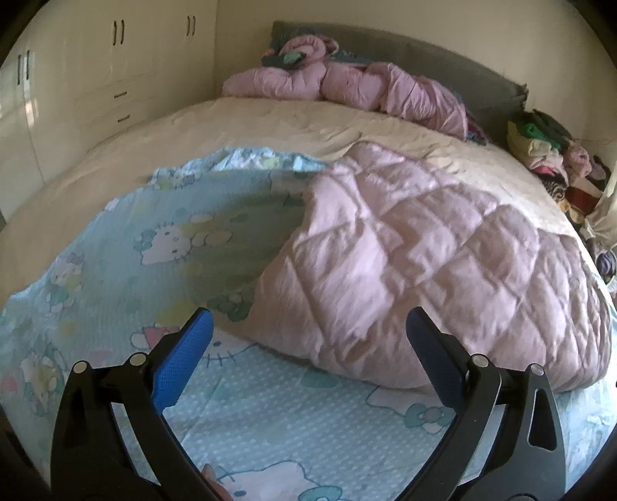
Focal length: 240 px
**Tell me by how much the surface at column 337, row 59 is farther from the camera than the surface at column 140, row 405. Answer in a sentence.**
The distance from the camera to the surface at column 337, row 59 exceeds that to the surface at column 140, row 405 by 105.0cm.

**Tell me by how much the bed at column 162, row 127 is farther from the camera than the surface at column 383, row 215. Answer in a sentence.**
The distance from the camera to the bed at column 162, row 127 exceeds that to the surface at column 383, row 215 by 46.6cm.

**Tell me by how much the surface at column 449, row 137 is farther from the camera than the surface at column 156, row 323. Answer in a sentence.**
The distance from the camera to the surface at column 449, row 137 exceeds that to the surface at column 156, row 323 by 75.1cm.

